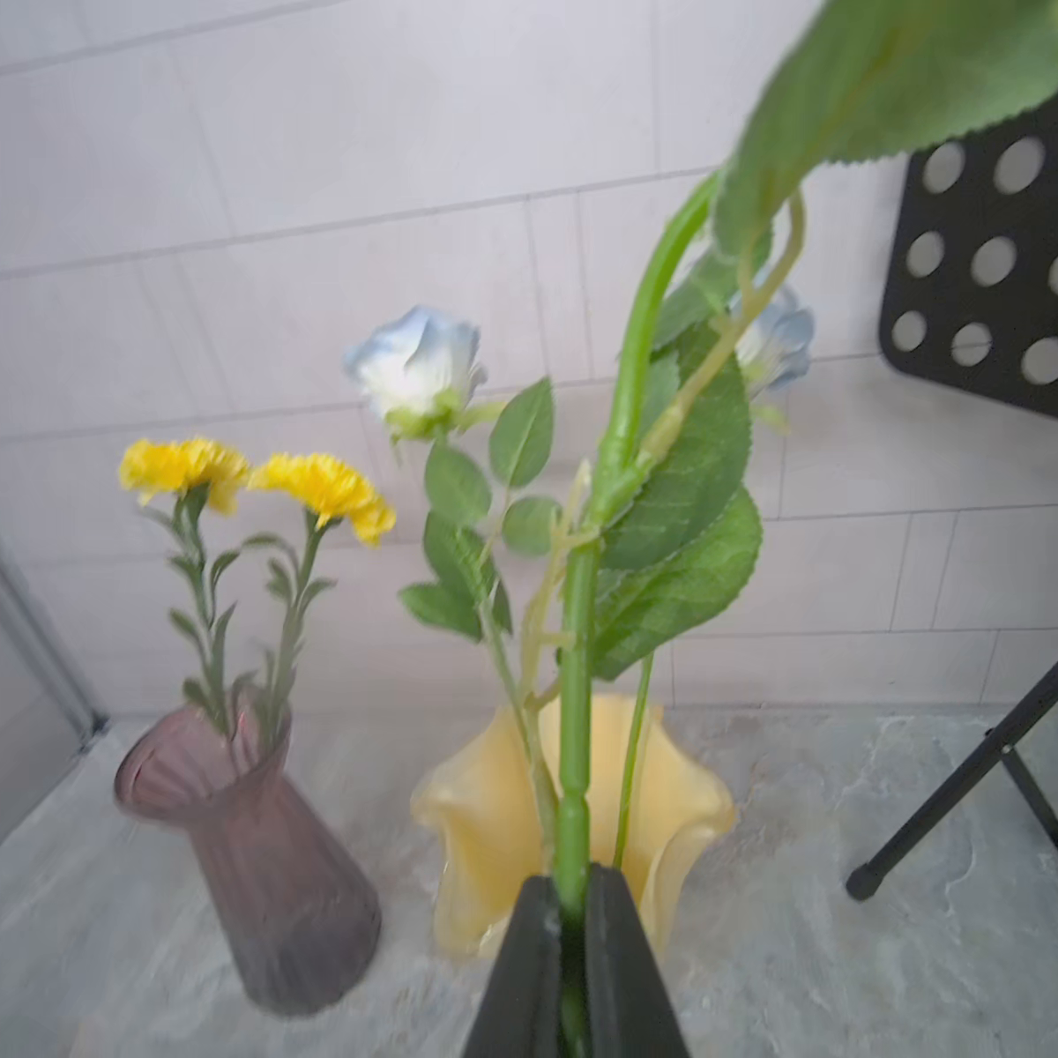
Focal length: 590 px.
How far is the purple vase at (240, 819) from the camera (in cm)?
42.0
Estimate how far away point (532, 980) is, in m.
0.069
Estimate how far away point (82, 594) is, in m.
0.682
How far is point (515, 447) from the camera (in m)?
0.341
